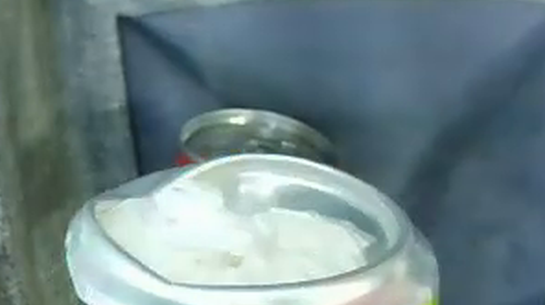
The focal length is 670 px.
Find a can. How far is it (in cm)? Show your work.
Pixel: (240, 129)
Endpoints: (181, 137), (320, 135)
Span in the image = √((320 − 181)² + (137 − 135)²) = 139 px
Actual span ≈ 4.9 cm
Depth = focal length × actual span / span in the image = 670 × 4.9 / 139 = 23.6 cm
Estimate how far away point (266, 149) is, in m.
0.226
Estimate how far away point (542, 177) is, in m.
0.227
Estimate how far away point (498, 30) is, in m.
0.208
